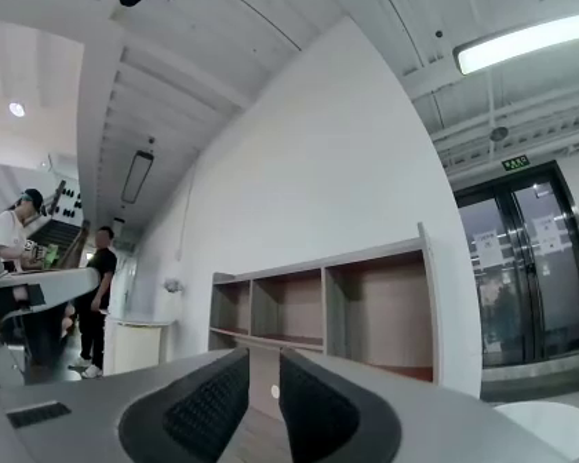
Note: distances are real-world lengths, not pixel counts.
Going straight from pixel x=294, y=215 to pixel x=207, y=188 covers 117.0cm.
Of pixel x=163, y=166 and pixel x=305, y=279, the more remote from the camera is pixel x=163, y=166.
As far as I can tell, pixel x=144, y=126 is 182.9cm from the camera.
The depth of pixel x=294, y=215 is 89.2cm.
